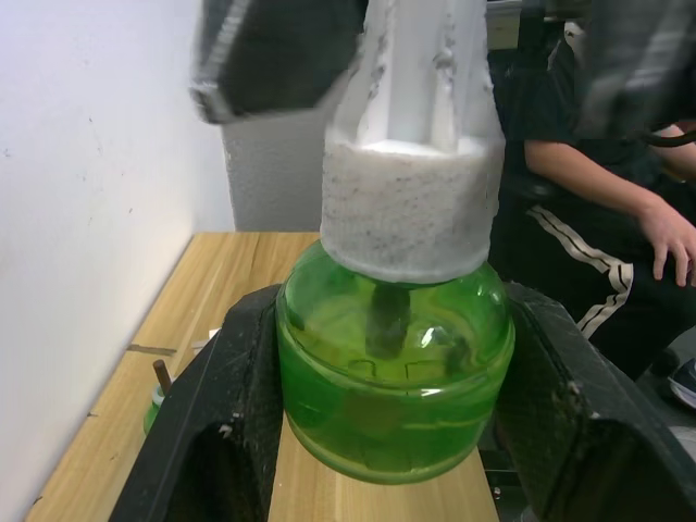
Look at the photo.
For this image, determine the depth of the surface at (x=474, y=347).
~65 millimetres

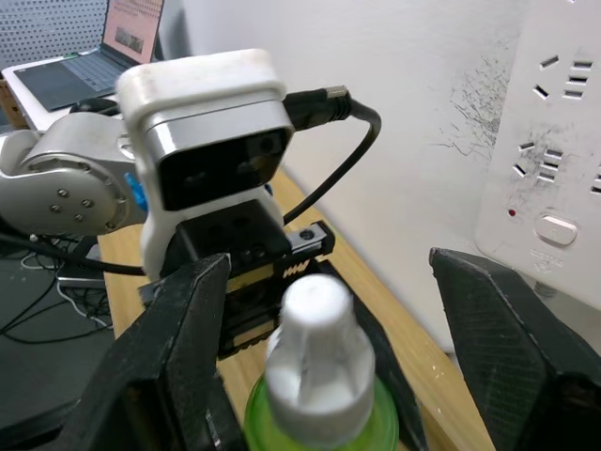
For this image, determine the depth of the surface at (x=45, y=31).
~999 millimetres

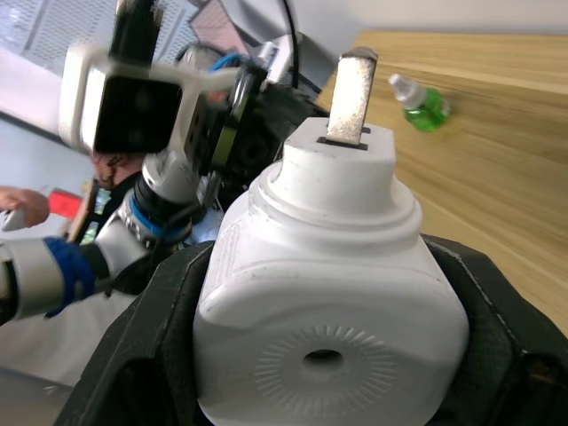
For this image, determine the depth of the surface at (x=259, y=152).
~176 millimetres

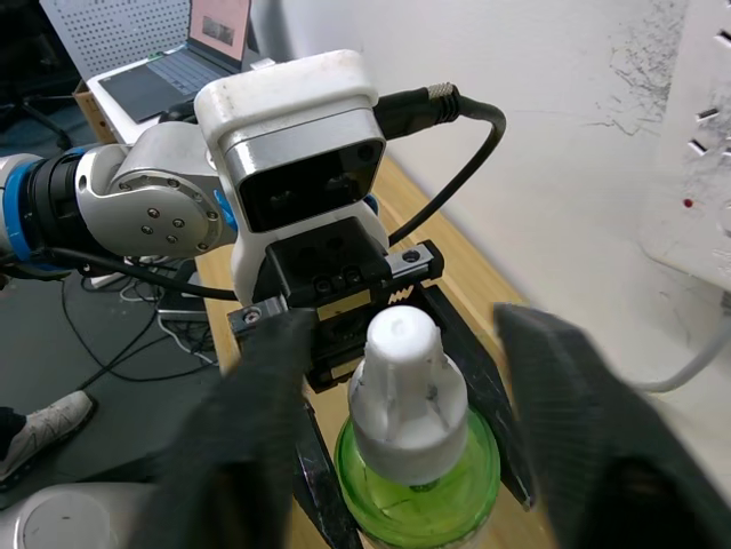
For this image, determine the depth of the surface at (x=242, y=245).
~166 millimetres

